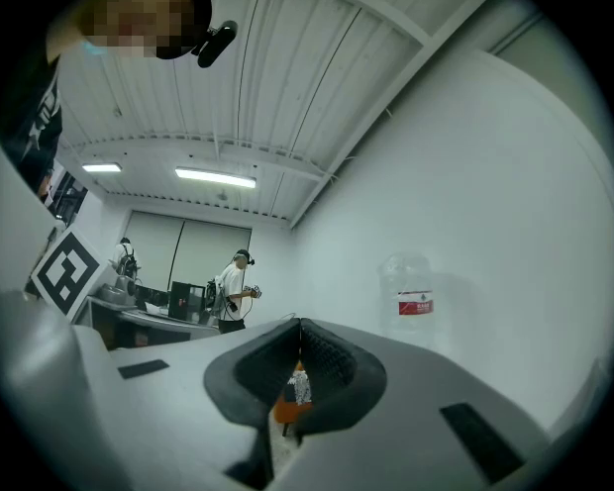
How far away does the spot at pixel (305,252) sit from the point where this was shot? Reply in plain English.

The picture puts the spot at pixel (305,252) at a depth of 9.1 ft.

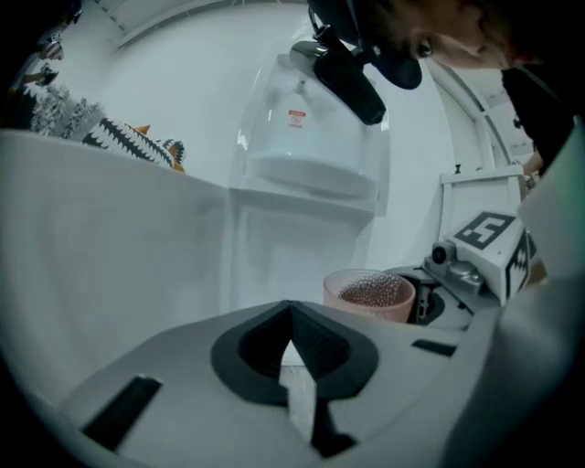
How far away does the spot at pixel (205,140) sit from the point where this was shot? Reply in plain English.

The picture puts the spot at pixel (205,140) at a depth of 1.6 ft.

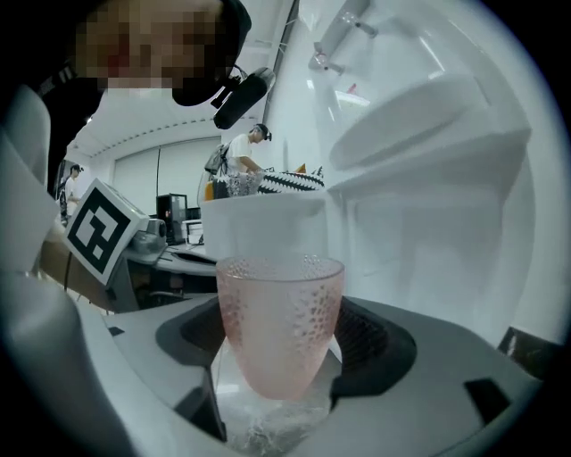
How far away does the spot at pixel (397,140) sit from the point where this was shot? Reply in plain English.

The picture puts the spot at pixel (397,140) at a depth of 0.3 ft.

